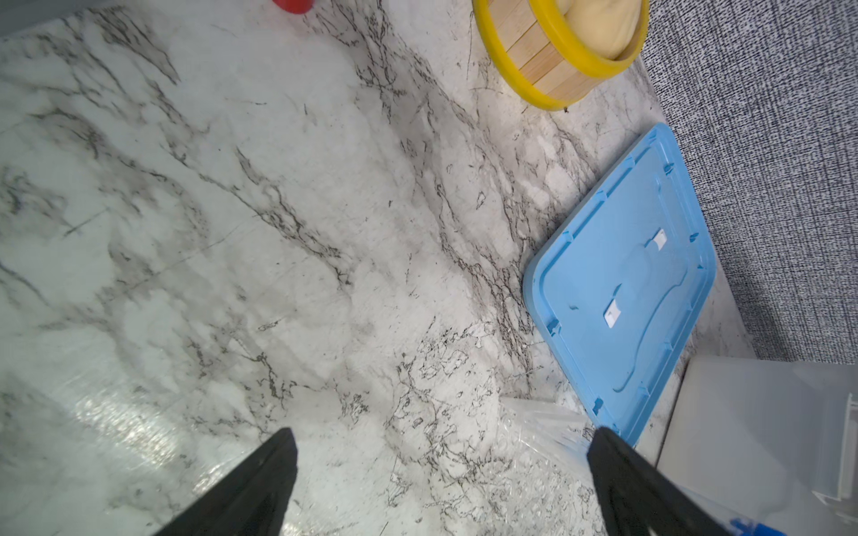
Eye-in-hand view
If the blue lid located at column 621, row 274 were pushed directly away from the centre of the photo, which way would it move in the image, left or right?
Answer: right
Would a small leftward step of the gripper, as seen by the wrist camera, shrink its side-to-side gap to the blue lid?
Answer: no
